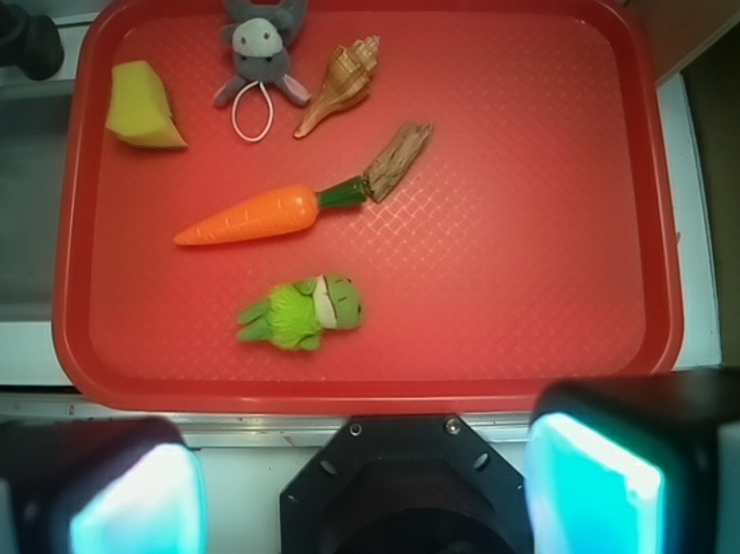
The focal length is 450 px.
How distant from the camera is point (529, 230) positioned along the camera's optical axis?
0.304 meters

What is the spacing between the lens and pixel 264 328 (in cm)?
26.1

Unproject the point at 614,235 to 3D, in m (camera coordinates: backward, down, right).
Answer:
(-0.306, -0.029, 0.171)

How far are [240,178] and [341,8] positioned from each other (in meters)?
0.148

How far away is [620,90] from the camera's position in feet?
1.042

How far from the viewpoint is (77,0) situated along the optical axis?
0.304 metres

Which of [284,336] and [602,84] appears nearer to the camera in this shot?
[284,336]

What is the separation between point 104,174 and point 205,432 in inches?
7.54

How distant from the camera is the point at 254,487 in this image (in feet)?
0.934

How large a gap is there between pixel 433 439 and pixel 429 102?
226mm

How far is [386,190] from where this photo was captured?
0.293m

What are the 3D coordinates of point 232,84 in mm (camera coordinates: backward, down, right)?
(-297, -132, -95)

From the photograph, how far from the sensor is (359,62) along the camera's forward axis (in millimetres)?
288

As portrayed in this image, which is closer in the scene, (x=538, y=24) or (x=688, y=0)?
(x=688, y=0)

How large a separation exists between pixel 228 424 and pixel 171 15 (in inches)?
11.66

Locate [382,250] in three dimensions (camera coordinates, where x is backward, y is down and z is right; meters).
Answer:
(-0.299, -0.018, 0.009)

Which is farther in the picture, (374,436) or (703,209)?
(703,209)

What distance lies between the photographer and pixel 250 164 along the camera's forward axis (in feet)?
0.994

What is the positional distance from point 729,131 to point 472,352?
238mm

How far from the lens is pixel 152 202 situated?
0.299 m

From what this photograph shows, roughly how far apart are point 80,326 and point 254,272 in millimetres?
123
